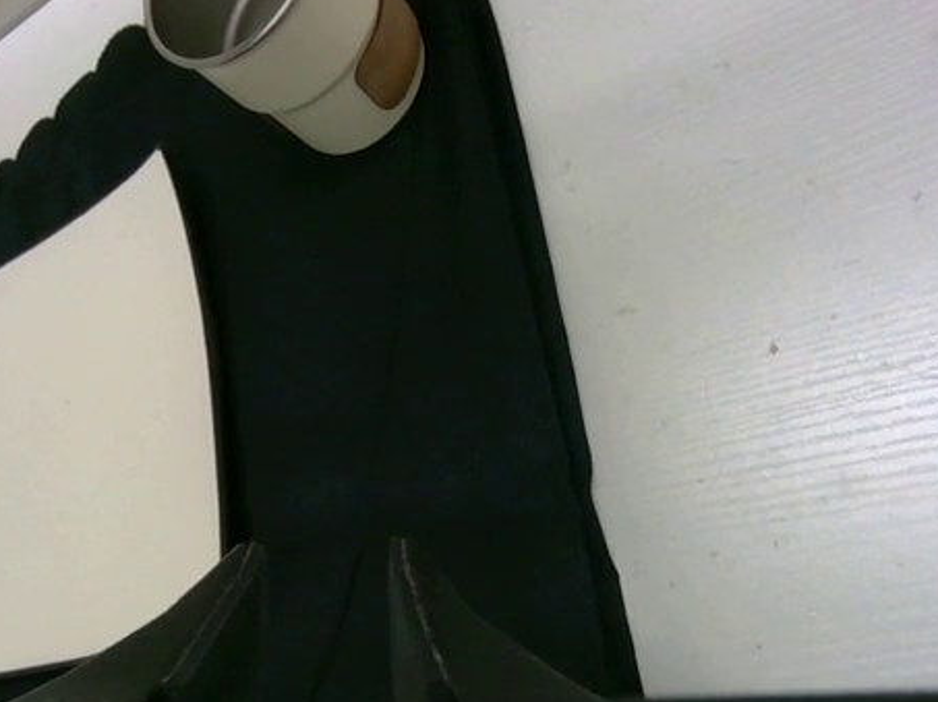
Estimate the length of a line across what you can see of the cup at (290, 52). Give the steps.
Physical size: about 9.9 cm
Edges: (160, 52), (423, 52)
Size in pixels = 423 - 160 = 263 px
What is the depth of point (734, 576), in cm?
24.4
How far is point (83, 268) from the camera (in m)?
0.399
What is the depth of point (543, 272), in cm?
28.6
